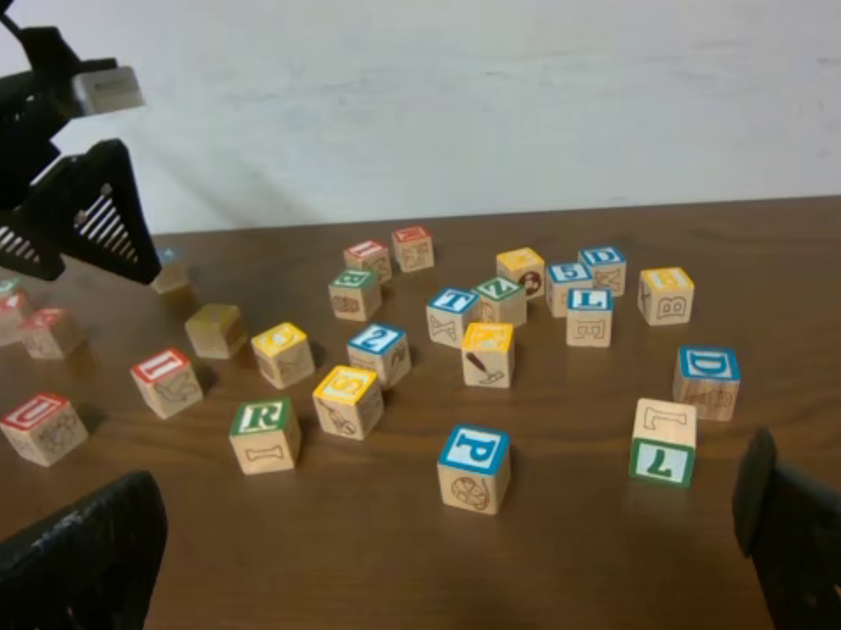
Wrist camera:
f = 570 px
Query: Which should be considered closer to the gripper's fingertips, the green-faced cube located at (265, 437) or the red-lettered cube located at (43, 429)?
[a] the green-faced cube
[b] the red-lettered cube
Result: [a] the green-faced cube
Query: In the picture, would the yellow-faced cube located at (348, 393) be moved right or left to get to the red-lettered cube located at (43, 429)?
[a] right
[b] left
Result: [b] left
